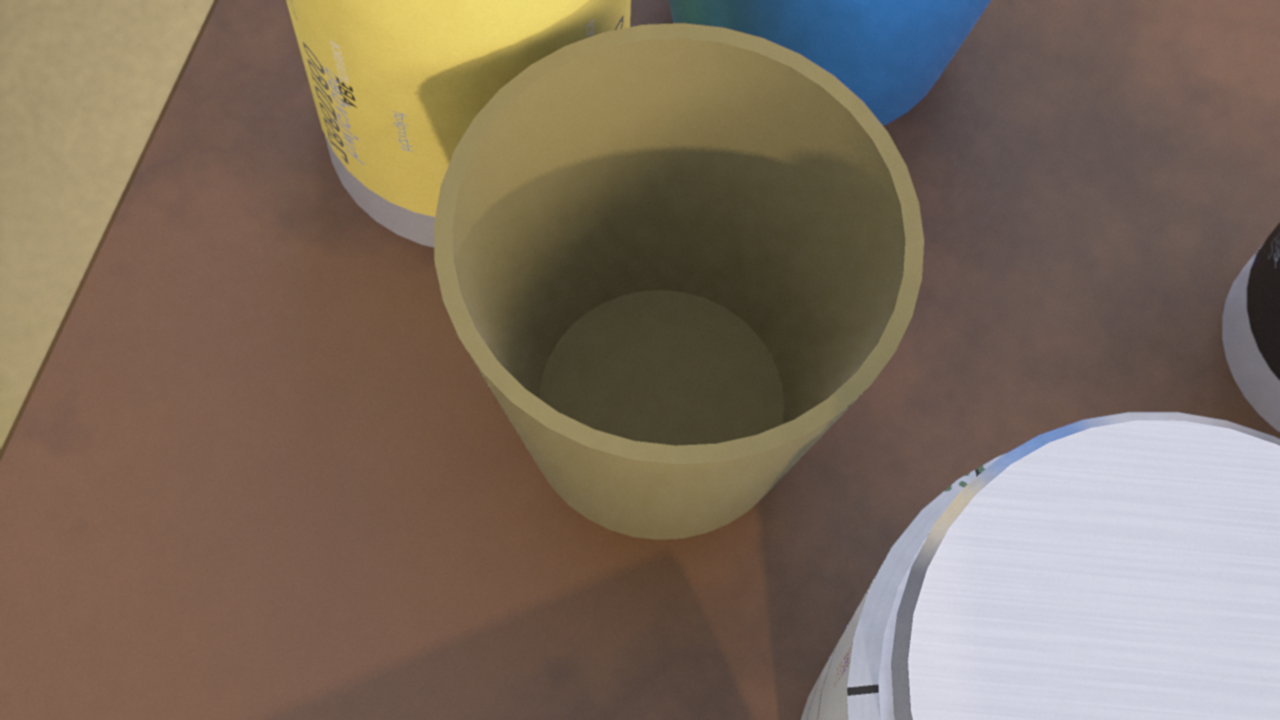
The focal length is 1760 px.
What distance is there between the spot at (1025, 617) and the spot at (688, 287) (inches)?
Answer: 5.5 inches
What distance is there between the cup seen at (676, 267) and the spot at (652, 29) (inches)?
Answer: 2.7 inches
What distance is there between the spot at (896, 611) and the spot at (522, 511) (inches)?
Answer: 4.9 inches
